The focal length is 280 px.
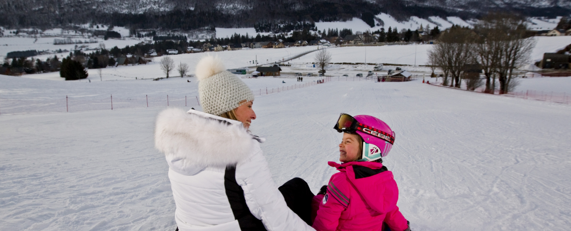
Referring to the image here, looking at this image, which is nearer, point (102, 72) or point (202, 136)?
point (202, 136)

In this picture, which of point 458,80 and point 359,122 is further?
point 458,80

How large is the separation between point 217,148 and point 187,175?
11.2 inches

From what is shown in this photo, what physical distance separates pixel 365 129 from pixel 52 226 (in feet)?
12.0

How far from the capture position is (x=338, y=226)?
2.37m

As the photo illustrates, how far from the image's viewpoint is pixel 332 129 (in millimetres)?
10320

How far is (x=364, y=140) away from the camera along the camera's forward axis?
2.46 metres

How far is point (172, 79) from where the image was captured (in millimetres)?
55969

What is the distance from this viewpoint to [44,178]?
190 inches

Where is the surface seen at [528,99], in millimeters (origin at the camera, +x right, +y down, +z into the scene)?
(18299, -1228, 21469)

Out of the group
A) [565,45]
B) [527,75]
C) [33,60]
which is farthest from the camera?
[33,60]

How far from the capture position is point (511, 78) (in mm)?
28906

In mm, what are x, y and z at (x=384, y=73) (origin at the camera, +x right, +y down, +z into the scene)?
(21901, -9370, 63031)

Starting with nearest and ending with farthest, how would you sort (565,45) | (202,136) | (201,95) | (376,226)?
(202,136) < (201,95) < (376,226) < (565,45)

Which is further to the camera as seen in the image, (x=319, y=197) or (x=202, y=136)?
(x=319, y=197)

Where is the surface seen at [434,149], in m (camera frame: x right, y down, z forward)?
(3.94, 0.91, 7.54)

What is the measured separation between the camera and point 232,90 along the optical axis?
195cm

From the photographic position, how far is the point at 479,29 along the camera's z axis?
3139 cm

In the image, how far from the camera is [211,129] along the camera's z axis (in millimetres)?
1616

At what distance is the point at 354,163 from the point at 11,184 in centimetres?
534

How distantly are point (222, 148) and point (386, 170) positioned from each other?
4.80 ft

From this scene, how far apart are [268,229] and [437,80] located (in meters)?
53.1

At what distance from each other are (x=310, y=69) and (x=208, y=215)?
72969 millimetres
